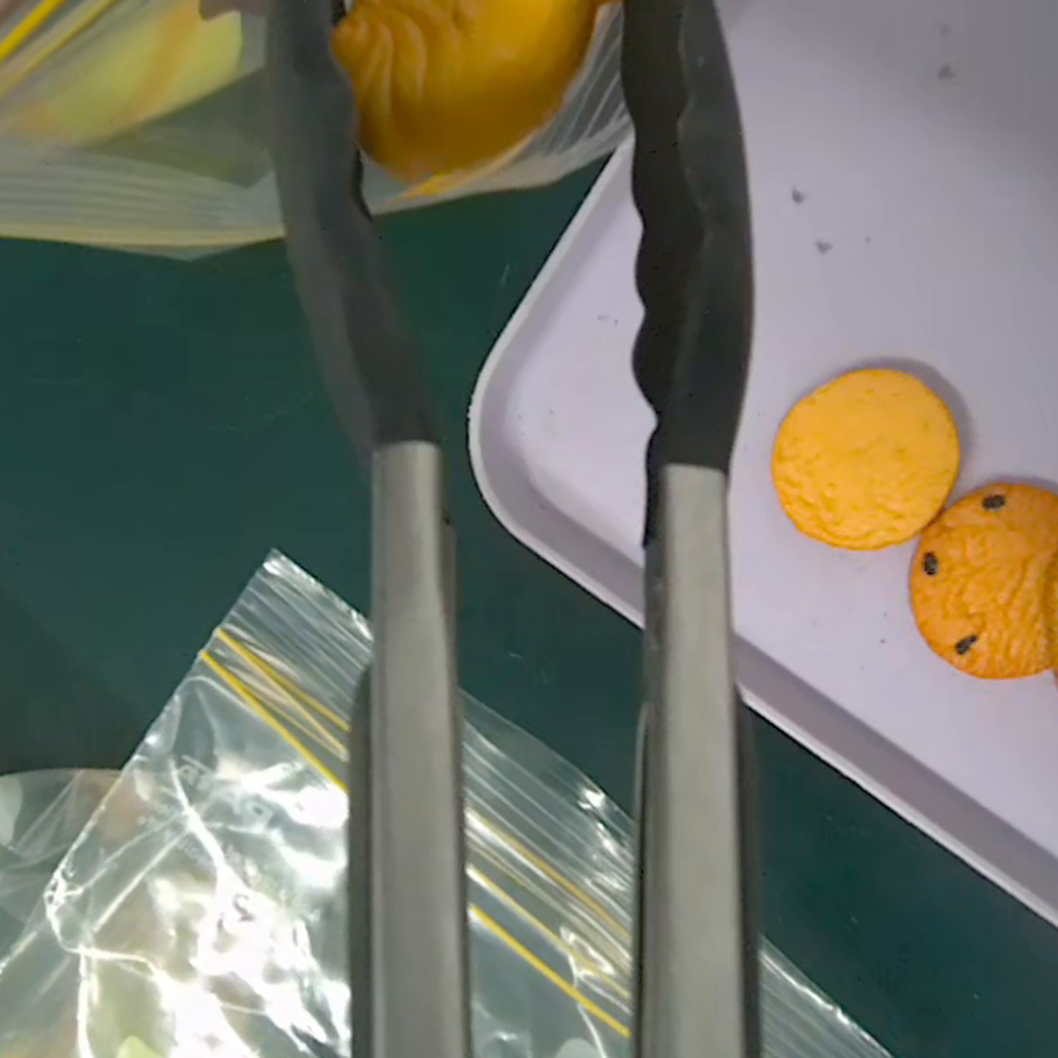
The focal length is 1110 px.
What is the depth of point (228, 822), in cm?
27.5
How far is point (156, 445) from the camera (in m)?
0.34
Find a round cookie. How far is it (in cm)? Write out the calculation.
Pixel: (980, 565)
Opposite edges: (962, 668), (1023, 484)
Apparent span = sqrt((1023 - 962)^2 + (668 - 484)^2) = 194 px
Real span ≈ 4.3 cm
Depth = focal length * real span / apparent span = 1110 * 4.3 / 194 = 24.6 cm
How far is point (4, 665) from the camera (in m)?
0.34
